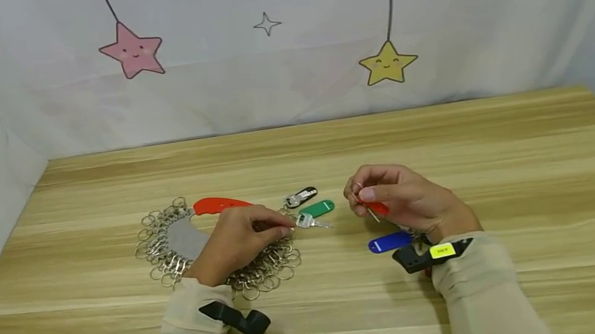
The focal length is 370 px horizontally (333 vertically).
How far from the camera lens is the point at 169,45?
56.9 centimetres

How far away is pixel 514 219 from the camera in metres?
0.516

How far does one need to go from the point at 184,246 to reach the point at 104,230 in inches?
5.81

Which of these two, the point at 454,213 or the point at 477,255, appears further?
the point at 454,213

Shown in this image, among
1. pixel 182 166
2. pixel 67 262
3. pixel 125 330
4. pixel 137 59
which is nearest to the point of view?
pixel 125 330

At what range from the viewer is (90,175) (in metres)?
0.662

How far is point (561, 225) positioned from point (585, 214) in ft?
0.120

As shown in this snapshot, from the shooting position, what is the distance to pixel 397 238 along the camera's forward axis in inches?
20.18

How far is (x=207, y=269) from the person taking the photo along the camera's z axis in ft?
1.357

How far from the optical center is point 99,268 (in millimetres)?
510

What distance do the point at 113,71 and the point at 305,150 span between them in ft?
1.166

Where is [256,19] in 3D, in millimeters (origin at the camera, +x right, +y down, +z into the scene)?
(-62, -242, 552)

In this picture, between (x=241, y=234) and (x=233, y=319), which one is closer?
(x=233, y=319)

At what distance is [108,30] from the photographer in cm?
54.2

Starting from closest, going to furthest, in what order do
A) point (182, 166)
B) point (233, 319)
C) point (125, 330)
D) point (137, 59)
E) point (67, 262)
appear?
1. point (233, 319)
2. point (125, 330)
3. point (67, 262)
4. point (137, 59)
5. point (182, 166)

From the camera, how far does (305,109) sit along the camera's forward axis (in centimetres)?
69.6

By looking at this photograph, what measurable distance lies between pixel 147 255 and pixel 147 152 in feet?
0.845

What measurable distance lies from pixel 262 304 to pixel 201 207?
203mm

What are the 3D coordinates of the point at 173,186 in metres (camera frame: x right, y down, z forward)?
(-0.215, 0.038, 0.617)

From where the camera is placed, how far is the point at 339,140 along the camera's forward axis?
64.4 centimetres

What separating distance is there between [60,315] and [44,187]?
0.986 ft

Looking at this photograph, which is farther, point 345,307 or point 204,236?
point 204,236

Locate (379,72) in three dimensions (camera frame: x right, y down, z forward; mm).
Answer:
(134, -176, 652)
